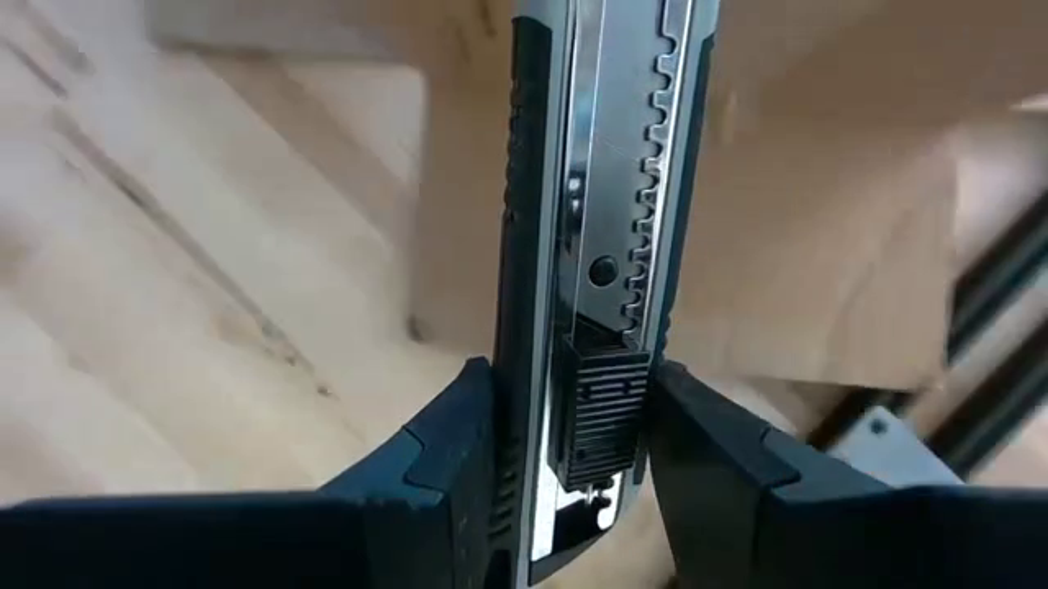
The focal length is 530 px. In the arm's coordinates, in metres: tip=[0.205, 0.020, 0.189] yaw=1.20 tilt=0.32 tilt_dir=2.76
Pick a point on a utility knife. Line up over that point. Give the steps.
Utility knife: at (598, 246)
Going straight down, the gripper lands at: (579, 383)
Error right in the image ~ 0.001 m
Error up in the image ~ 0.027 m
Image right, in the arm's axes = (cos(yaw), sin(yaw)) = (cos(1.20), sin(1.20)) = (0.362, 0.932)
Image up, in the arm's axes = (-sin(yaw), cos(yaw)) = (-0.932, 0.362)
Move = error right * image right + error up * image up = 0.001 * (0.362, 0.932) + 0.027 * (-0.932, 0.362) = (-0.025, 0.011) m
Target = tip + move = (0.205, 0.020) + (-0.025, 0.011) = (0.180, 0.031) m
Distance to move = sqrt((-0.025)**2 + 0.011**2) = 0.027 m
Lined up before the move (within 0.02 m)? 0.027 >= 0.02, so no
